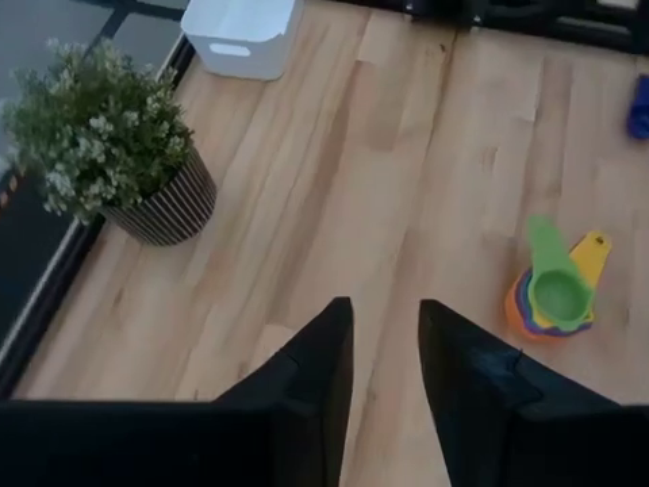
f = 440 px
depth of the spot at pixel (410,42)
I'd say 68 cm.
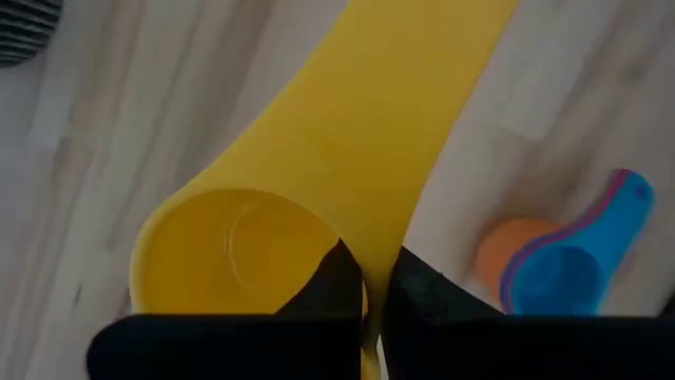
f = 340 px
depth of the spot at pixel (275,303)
I'd say 12 cm.
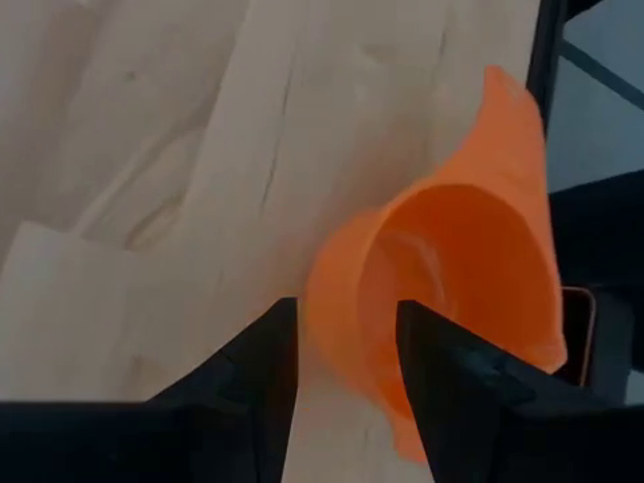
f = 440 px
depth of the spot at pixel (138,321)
I'd say 15 cm.
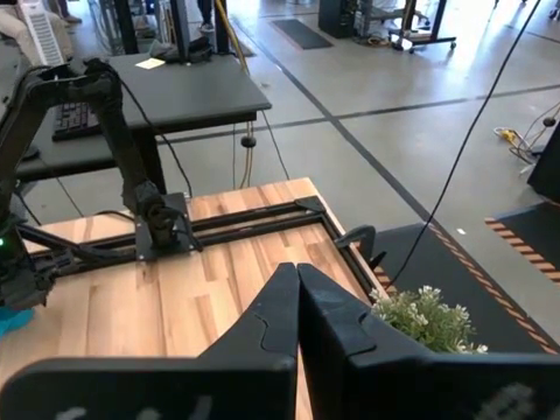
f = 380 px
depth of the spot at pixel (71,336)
I'd say 66 cm.
